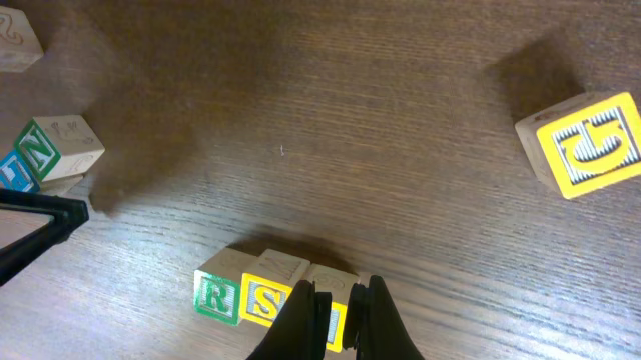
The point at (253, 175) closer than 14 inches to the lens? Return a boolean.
true
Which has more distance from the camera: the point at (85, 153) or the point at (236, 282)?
point at (85, 153)
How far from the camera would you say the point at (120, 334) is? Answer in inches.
10.5
